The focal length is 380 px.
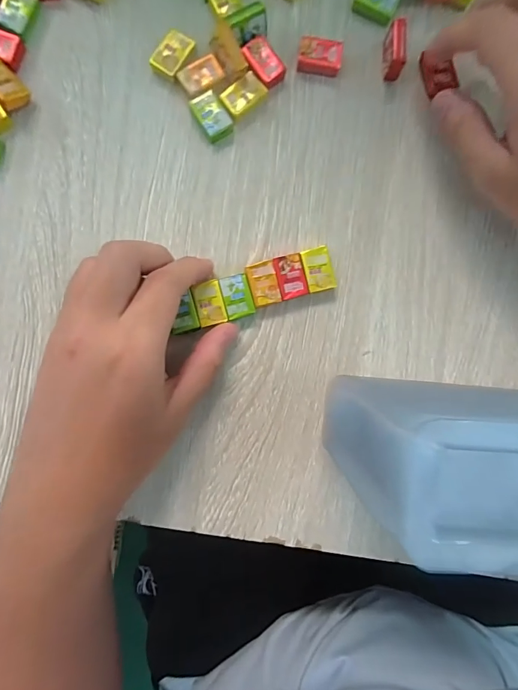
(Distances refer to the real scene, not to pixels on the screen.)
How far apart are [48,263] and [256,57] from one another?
0.176m

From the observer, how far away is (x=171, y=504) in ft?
0.767

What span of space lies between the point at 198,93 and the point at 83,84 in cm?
7.1

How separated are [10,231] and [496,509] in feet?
1.056

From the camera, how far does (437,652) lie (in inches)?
12.28

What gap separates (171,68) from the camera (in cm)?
22.6

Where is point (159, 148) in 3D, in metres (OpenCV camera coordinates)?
(-0.061, -0.121, 0.234)

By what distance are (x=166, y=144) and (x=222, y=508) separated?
226mm

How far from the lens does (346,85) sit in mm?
238

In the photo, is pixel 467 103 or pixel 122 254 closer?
pixel 122 254

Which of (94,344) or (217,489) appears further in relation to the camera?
(217,489)

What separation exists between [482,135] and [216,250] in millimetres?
156

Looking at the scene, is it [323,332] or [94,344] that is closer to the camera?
[94,344]

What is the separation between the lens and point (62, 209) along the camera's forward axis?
0.232 m

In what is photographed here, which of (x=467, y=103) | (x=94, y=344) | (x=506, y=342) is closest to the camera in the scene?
(x=94, y=344)

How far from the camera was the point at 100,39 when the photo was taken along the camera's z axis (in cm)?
23.2

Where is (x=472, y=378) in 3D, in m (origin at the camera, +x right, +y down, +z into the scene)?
(0.134, 0.021, 0.239)

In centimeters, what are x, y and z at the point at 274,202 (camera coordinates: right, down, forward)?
(0.9, -8.8, 23.6)

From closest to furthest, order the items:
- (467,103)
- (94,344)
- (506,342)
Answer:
(94,344), (467,103), (506,342)

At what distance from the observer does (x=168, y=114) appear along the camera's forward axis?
0.767 ft

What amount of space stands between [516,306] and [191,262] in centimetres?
20.2

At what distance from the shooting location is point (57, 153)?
231 millimetres

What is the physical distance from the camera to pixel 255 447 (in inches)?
9.26
